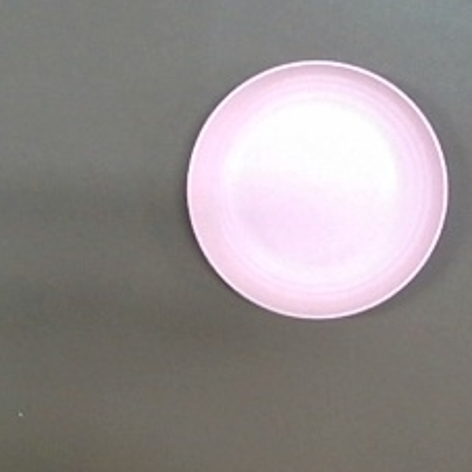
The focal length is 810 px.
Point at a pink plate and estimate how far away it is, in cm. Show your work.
Pixel: (319, 167)
Edge pixels: (188, 189), (446, 189)
Span in pixels = 446 − 188 = 258 px
True span ≈ 19.4 cm
Depth = focal length × true span ÷ span in pixels = 810 × 19.4 ÷ 258 = 60.9 cm
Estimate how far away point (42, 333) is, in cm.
65.6
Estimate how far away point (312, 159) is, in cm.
61.4
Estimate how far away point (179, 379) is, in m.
0.658
